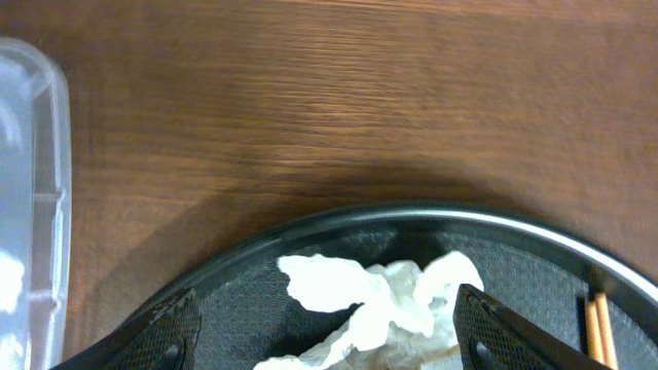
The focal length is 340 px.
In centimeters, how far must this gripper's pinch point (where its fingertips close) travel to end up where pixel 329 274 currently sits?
5.5

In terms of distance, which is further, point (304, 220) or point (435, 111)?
point (435, 111)

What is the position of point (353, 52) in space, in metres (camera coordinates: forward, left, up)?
(0.174, -0.012, 0.070)

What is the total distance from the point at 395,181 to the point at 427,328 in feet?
0.23

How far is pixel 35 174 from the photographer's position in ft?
0.52

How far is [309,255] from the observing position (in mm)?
162

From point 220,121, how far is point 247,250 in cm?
6.8

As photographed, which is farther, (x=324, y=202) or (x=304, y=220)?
(x=324, y=202)

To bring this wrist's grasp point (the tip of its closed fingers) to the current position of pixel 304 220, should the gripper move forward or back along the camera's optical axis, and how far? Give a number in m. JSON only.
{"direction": "forward", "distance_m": 0.056}

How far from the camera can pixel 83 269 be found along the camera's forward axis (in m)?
0.17

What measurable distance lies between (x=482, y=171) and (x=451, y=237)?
4.0 centimetres

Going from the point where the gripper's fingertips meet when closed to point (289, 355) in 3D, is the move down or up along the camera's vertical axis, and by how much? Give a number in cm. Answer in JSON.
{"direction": "down", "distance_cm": 5.0}

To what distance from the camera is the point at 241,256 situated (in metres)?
0.15

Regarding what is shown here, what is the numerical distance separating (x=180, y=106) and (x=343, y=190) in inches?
3.70

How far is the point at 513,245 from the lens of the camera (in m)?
0.17

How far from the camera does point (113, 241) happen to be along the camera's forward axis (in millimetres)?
167

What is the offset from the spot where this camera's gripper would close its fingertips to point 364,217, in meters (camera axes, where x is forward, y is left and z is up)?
(0.055, -0.016, 0.020)

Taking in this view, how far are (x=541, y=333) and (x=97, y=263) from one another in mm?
188

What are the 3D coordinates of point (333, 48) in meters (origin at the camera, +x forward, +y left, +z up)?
(0.174, -0.002, 0.072)

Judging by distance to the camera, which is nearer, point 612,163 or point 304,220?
point 304,220

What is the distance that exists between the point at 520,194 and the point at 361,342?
11.3 centimetres

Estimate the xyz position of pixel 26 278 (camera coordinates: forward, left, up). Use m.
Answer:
(0.157, 0.144, -0.044)

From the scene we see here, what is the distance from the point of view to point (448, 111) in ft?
0.58

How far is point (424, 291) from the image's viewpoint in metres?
0.15

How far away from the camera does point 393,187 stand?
0.569 feet
